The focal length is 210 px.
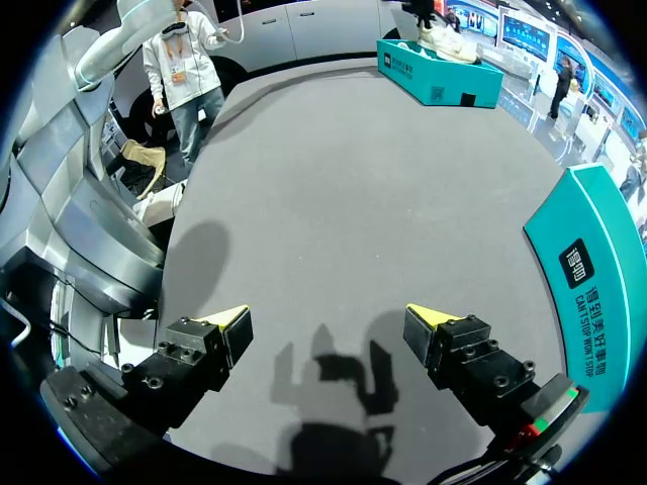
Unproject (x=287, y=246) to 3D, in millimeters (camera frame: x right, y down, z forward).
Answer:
(-52, 17, 290)

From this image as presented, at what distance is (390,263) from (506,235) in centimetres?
20.2

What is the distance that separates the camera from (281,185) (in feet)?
1.160

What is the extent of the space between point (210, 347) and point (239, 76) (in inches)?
109.63

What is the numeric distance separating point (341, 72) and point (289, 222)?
72.6cm

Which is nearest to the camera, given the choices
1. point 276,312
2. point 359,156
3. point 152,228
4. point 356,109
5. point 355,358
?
point 355,358

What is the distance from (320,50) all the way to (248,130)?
7.558ft

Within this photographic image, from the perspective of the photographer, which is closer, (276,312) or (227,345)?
(227,345)

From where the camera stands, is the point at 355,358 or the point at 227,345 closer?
the point at 227,345

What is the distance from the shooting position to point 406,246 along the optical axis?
0.264 metres

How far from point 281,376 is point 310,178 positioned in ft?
0.975

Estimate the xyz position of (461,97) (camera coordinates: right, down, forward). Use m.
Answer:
(0.383, -0.384, 0.422)

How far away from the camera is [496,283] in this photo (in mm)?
212

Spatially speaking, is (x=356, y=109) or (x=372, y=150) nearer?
(x=372, y=150)

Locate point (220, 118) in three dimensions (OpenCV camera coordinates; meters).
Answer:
(-0.351, -0.385, 0.581)

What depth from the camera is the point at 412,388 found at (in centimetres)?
17.2

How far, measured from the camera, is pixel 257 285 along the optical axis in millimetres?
264

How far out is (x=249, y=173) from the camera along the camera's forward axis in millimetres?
388

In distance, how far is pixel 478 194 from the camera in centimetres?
28.8

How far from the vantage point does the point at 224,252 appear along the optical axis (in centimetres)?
29.9

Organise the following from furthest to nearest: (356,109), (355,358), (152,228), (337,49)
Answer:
(337,49) → (152,228) → (356,109) → (355,358)

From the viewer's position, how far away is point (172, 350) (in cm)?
6.1

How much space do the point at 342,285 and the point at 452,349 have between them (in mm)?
190
